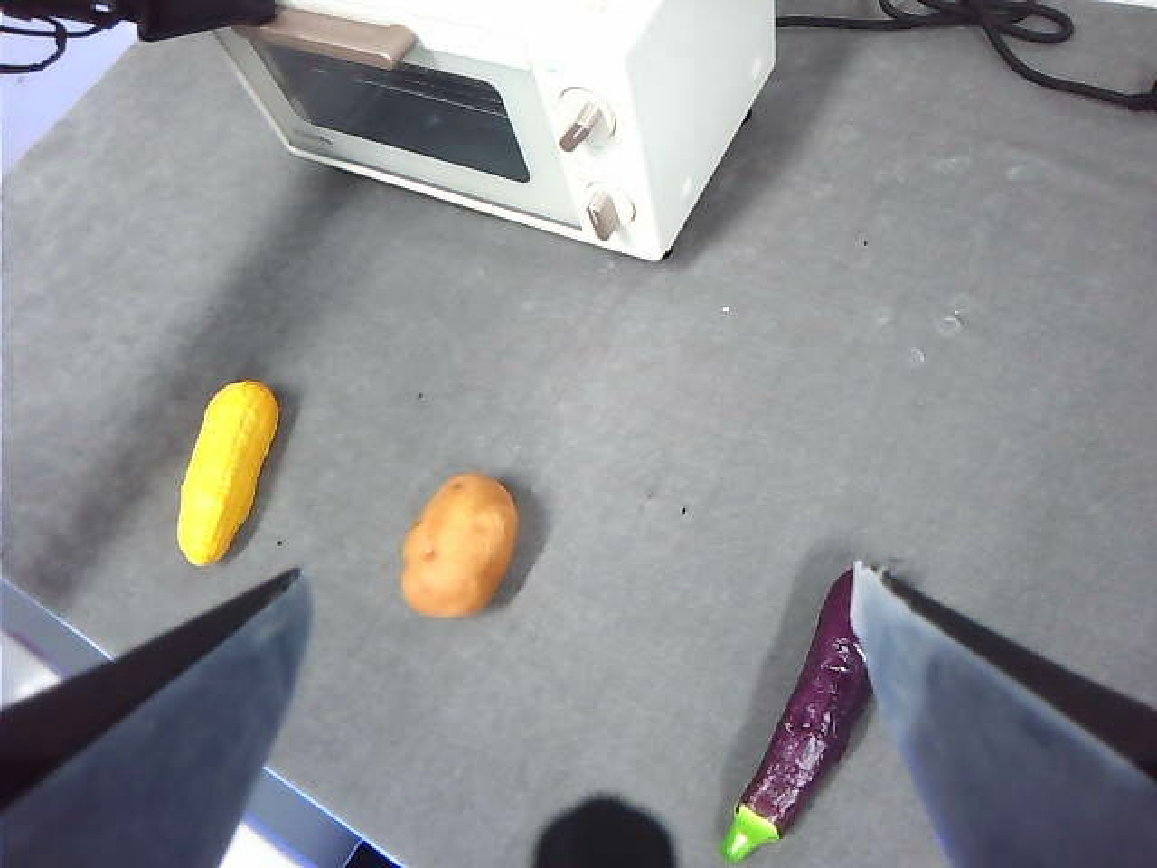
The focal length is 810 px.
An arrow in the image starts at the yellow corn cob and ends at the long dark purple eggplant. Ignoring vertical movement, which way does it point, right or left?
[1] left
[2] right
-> [2]
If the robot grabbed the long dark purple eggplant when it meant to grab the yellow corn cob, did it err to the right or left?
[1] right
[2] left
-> [1]
